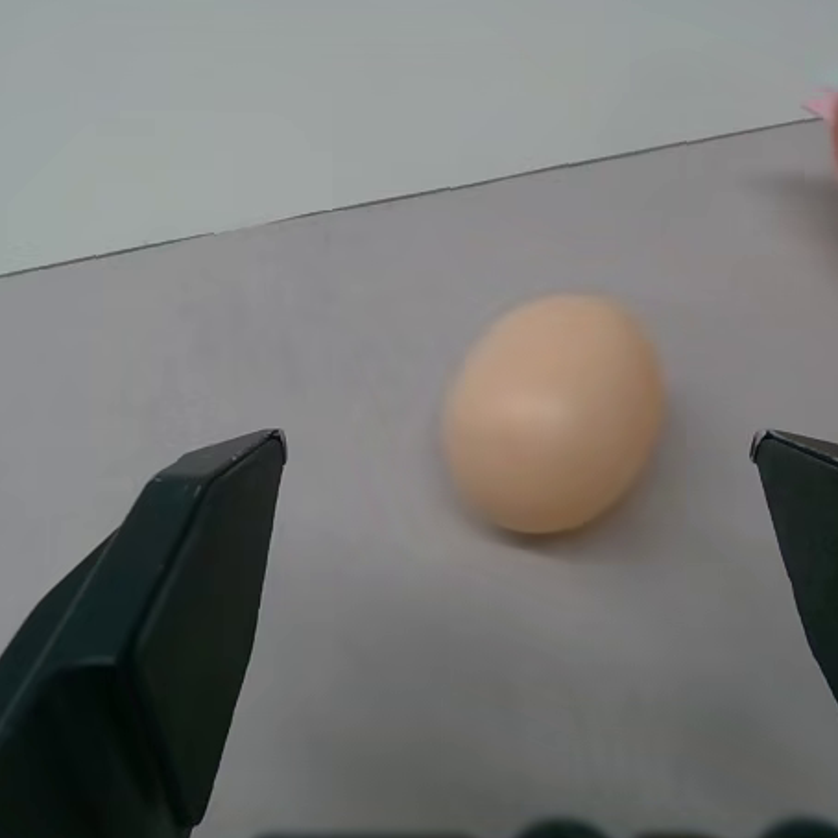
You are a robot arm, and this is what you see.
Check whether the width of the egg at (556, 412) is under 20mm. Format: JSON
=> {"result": false}
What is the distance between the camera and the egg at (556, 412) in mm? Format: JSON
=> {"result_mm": 129}
